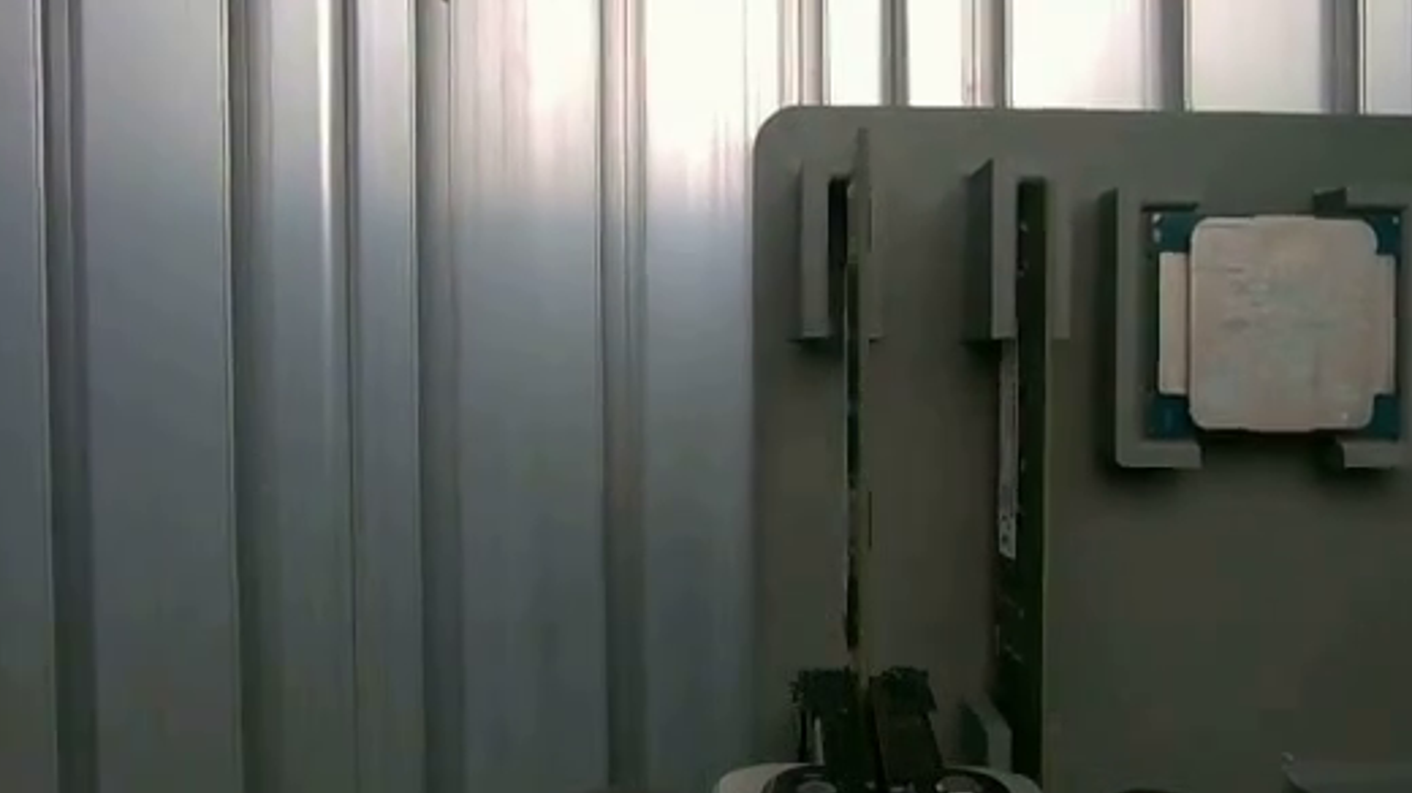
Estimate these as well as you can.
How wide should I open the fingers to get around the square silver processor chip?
4.8 cm
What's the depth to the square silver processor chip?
21.4 cm
